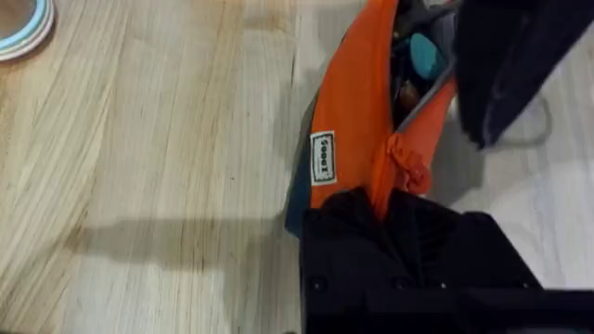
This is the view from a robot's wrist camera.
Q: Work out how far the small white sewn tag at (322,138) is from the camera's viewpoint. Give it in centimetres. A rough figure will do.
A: 21cm
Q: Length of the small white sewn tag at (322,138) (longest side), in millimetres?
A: 33mm
